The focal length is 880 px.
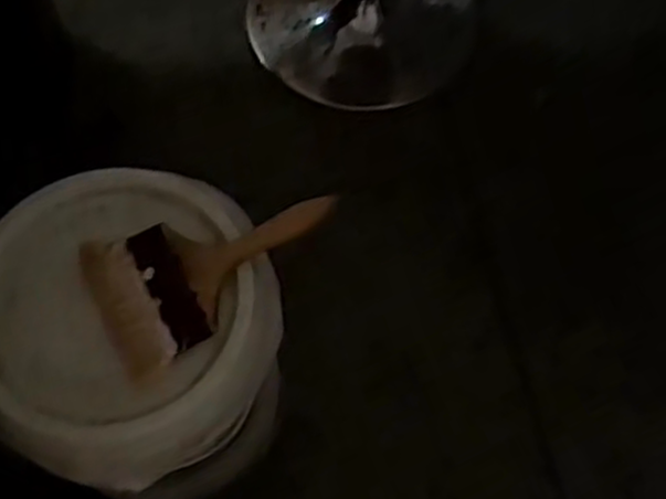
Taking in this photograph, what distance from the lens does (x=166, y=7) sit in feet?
4.78

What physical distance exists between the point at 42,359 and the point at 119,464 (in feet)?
0.35

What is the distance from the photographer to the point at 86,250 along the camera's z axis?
0.74 m

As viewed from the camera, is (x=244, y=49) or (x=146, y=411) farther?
(x=244, y=49)

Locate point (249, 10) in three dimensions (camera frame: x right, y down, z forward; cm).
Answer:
(-13.7, -39.1, 143.0)

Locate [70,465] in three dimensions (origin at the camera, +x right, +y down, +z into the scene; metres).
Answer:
(-0.214, 0.176, 0.708)

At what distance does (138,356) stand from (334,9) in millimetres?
900

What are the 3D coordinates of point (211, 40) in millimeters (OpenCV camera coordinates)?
(-202, -348, 1451)

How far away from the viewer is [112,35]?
1.53 meters

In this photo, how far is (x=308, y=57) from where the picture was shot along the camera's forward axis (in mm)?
1488

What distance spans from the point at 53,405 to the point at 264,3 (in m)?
0.90

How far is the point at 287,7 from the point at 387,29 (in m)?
0.17

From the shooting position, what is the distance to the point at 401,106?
5.150 feet

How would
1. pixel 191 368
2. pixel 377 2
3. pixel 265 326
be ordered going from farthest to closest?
pixel 377 2, pixel 265 326, pixel 191 368

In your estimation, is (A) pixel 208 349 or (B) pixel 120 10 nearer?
(A) pixel 208 349

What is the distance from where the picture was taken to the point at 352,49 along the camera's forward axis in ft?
4.86

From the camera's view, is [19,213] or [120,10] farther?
[120,10]

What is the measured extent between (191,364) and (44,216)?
190 millimetres

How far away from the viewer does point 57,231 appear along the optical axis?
0.74 m

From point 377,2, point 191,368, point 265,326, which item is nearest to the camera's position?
point 191,368

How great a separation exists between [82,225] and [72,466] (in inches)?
7.95

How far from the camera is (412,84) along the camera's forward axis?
1.54 metres

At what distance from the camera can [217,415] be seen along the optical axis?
71.6 cm
